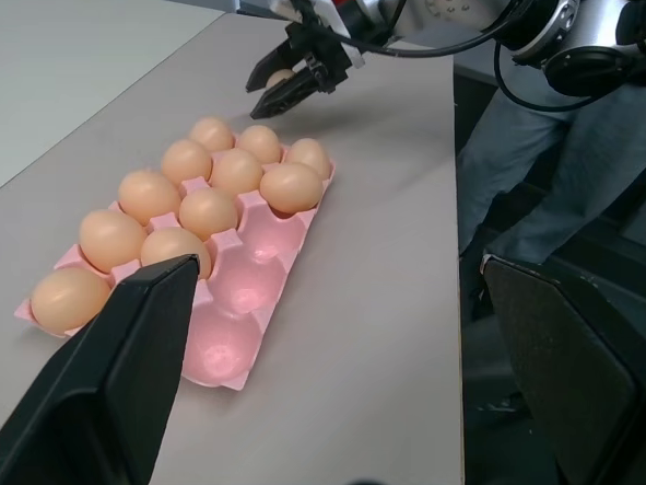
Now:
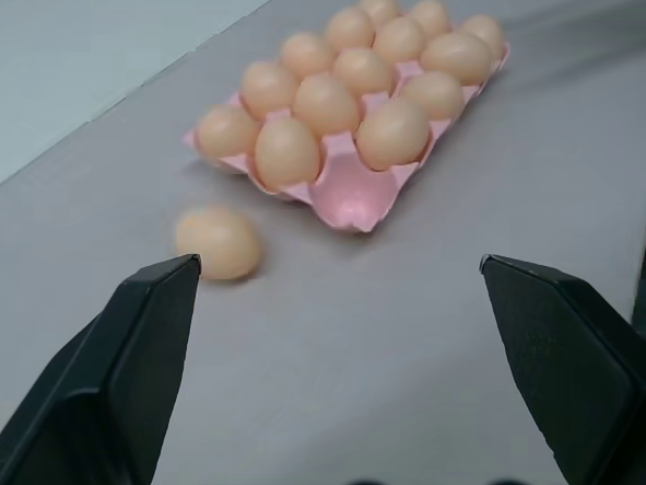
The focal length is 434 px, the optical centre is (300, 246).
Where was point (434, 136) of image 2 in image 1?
[285, 270]
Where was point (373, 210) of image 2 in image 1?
[241, 360]
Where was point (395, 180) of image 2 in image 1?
[257, 324]
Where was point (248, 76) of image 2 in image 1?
[85, 227]
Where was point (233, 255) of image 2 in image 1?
hidden
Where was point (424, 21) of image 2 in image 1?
[256, 148]
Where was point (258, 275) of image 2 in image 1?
hidden
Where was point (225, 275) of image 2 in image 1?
hidden
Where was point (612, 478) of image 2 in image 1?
on the gripper
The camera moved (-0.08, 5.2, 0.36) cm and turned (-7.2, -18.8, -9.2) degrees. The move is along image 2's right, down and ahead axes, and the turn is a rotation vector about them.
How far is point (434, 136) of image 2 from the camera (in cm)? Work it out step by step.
Match in image 1: (285, 270)
Lens distortion: small
Corrected for the turn = (285, 270) rotated by (7.2, 18.8, 9.2) degrees = (431, 224)
Parallax in y = 224 - 136 = 88 px
Pixels from centre = 224 - 246 = -22 px
Depth = (focal length * move down - pixels from centre * move ahead) / parallax = (434 * 5.2 - (-22) * 0.36) / 88 = (2256.8 - (-7.92)) / 88 = 2264.72 / 88 = 25.7 cm
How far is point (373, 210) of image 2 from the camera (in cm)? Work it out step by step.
Match in image 1: (241, 360)
Lens distortion: small
Corrected for the turn = (241, 360) rotated by (7.2, 18.8, 9.2) degrees = (371, 304)
Parallax in y = 304 - 210 = 94 px
Pixels from centre = 304 - 246 = 58 px
Depth = (focal length * move down - pixels from centre * move ahead) / parallax = (434 * 5.2 - 58 * 0.36) / 94 = (2256.8 - 20.88) / 94 = 2235.92 / 94 = 23.8 cm
